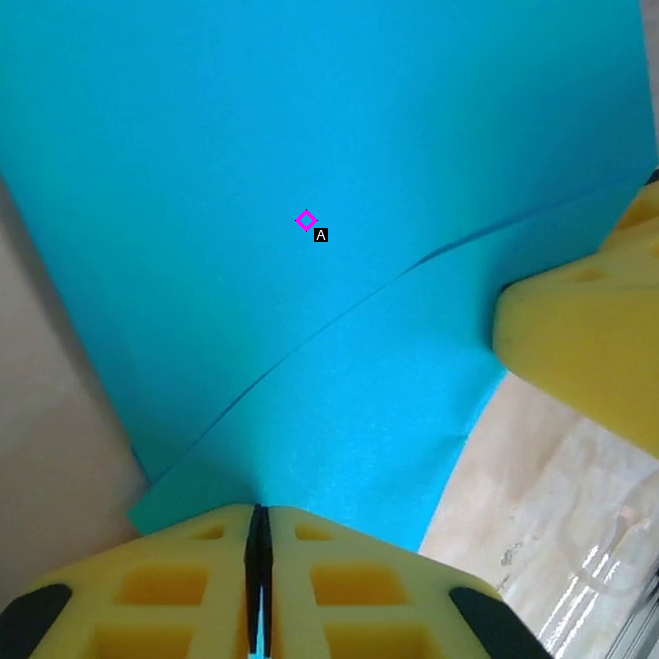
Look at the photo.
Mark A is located 5.3 cm from the end effector's fingertips.
